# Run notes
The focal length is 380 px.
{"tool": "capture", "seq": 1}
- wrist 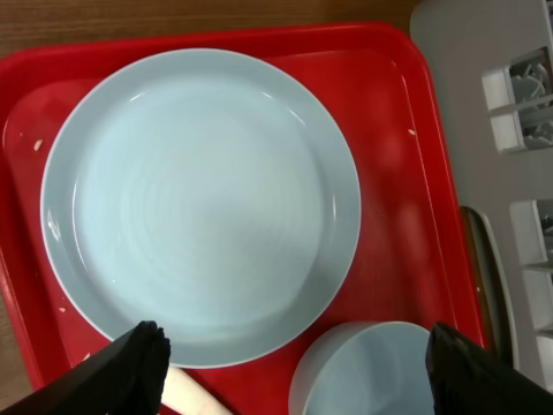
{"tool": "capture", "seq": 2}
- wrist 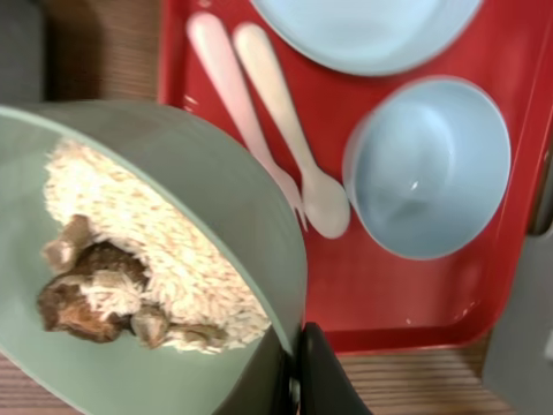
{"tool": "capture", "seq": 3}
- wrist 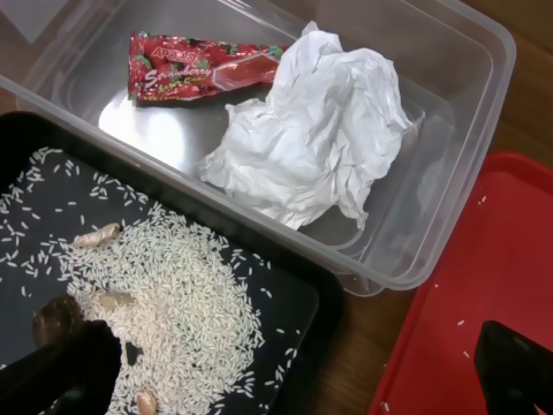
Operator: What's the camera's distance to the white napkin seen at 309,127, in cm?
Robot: 26.6 cm.
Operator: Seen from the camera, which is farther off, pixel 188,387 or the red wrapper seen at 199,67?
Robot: The red wrapper seen at 199,67.
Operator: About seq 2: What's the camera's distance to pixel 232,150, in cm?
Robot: 10.8 cm.
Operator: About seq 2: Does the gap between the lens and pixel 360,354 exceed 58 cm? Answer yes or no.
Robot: No.
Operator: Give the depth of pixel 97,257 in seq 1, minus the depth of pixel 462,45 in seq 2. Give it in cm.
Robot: -5.6 cm.
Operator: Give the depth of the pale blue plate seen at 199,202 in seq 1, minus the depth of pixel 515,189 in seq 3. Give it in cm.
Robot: -8.6 cm.
